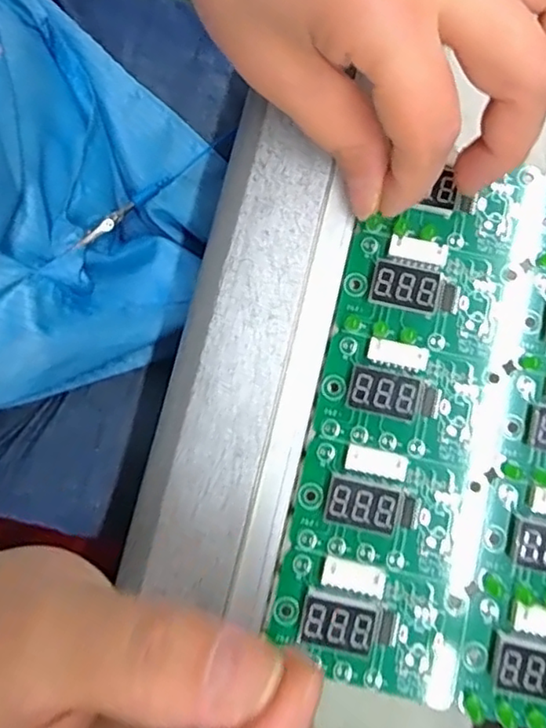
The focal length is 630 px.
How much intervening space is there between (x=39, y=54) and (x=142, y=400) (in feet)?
0.69

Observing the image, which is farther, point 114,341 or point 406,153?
point 114,341

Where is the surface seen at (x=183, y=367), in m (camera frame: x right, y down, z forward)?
(-0.029, 0.000, 0.217)

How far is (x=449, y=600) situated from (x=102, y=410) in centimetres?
25.7

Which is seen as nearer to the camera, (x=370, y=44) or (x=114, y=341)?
(x=370, y=44)

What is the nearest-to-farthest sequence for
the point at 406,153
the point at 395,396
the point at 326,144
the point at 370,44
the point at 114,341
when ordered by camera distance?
the point at 370,44
the point at 406,153
the point at 326,144
the point at 395,396
the point at 114,341

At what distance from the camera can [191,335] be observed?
217 mm

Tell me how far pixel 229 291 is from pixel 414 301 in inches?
2.49

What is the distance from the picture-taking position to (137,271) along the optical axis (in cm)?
39.9

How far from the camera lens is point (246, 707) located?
14.0 centimetres

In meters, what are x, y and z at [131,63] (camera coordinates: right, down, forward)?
(-0.089, -0.189, 0.377)

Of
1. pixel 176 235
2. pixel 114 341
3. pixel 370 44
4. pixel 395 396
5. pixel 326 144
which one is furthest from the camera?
pixel 176 235

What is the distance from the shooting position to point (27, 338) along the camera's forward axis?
345mm

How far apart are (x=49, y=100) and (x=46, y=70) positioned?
1.7 cm

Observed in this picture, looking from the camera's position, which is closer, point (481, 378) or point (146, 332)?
point (481, 378)

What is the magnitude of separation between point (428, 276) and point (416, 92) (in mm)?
73

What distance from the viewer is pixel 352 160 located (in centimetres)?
19.2

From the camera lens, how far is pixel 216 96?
381 millimetres

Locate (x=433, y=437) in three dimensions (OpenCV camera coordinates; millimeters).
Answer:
(55, 24, 217)

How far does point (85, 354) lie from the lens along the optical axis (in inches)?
14.44

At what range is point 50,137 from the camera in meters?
0.34

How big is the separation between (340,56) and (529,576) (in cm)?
17.5

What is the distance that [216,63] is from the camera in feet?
1.24
